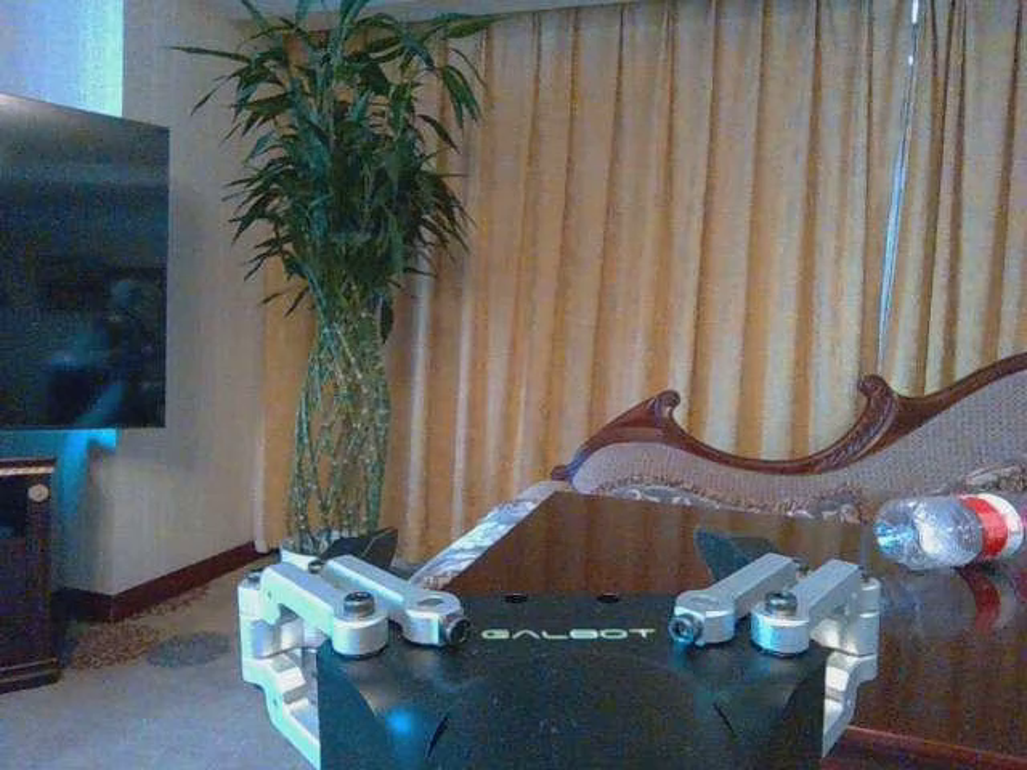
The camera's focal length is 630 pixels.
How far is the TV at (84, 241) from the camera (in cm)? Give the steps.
Real span ~ 92.3 cm
Endpoints: (84, 113), (84, 427)
Apparent span = 427 - 113 = 314 px
Distance = focal length * real span / apparent span = 630 * 92.3 / 314 = 185.2 cm
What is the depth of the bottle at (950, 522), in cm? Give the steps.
Real span ~ 6.5 cm
Endpoints: (947, 494), (955, 569)
Apparent span = sqrt((955 - 947)**2 + (569 - 494)**2) = 75 px
Distance = focal length * real span / apparent span = 630 * 6.5 / 75 = 54.6 cm
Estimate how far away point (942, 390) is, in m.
1.740
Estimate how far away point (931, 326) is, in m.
2.183
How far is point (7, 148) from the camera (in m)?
1.731
